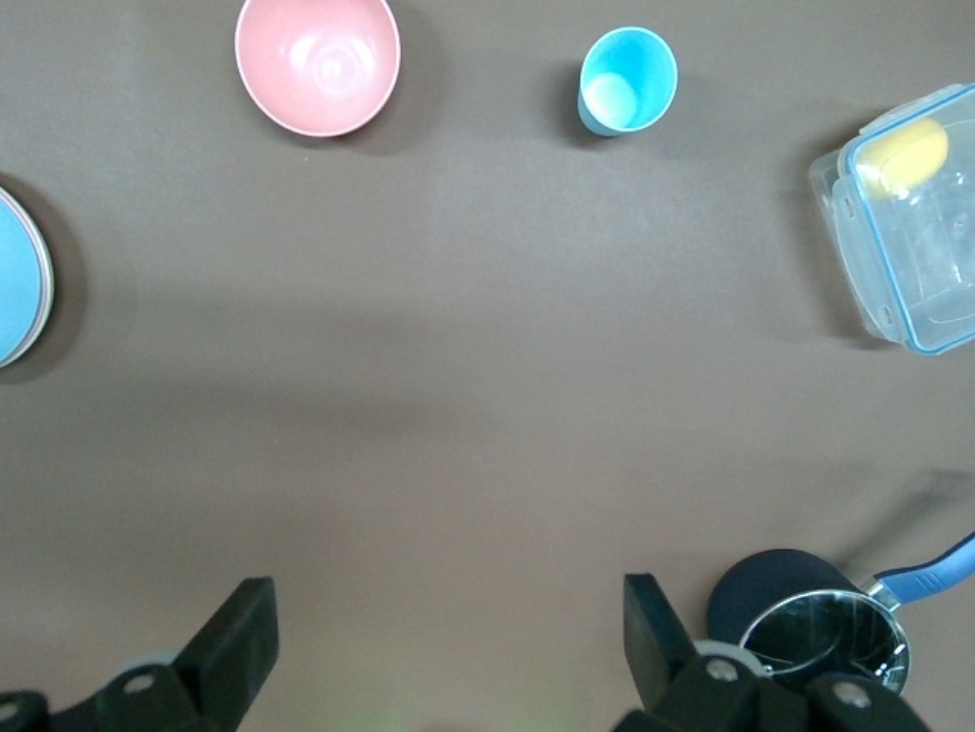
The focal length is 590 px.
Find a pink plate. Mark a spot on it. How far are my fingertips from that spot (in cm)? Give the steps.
Where the fingertips would meet: at (452, 583), depth ~ 16.4 cm
Pink plate: at (316, 60), depth ~ 52.2 cm
Forward = object depth - fingertip depth = 52.2 - 16.4 = 35.8 cm
Right of the fingertips ~ -14.5 cm
Down from the fingertips ~ -33.5 cm
Distance = sqrt(forward**2 + right**2 + down**2) = sqrt(35.8**2 + (-14.5)**2 + (-33.5)**2) = 51.1 cm
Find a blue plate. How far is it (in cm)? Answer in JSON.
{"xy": [25, 260], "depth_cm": 53.6}
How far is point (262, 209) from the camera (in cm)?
55.8
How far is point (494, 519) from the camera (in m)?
0.619
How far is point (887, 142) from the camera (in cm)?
47.7
